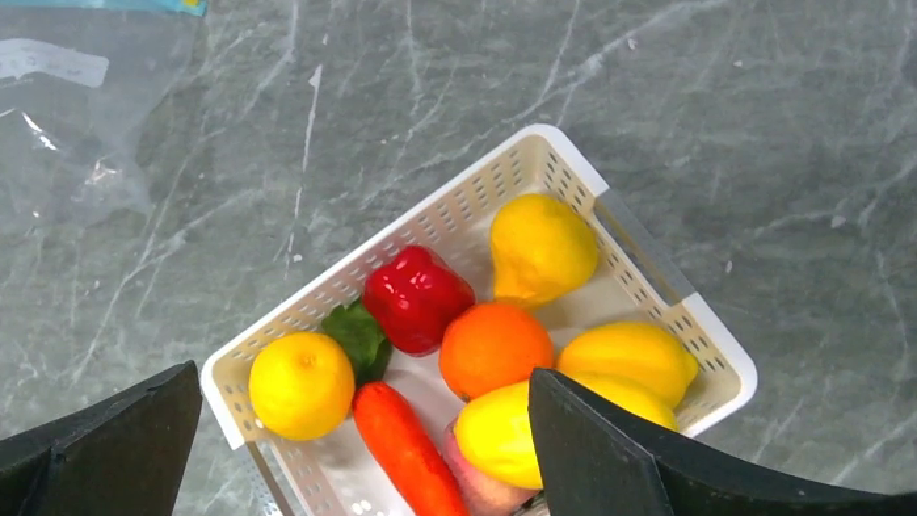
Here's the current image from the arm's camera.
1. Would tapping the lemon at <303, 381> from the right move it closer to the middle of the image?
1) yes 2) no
2)
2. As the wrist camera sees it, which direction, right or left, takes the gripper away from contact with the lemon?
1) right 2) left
1)
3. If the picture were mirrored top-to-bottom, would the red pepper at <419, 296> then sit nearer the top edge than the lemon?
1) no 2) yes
1)
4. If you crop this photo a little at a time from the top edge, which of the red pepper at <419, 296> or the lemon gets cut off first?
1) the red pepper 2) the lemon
1)
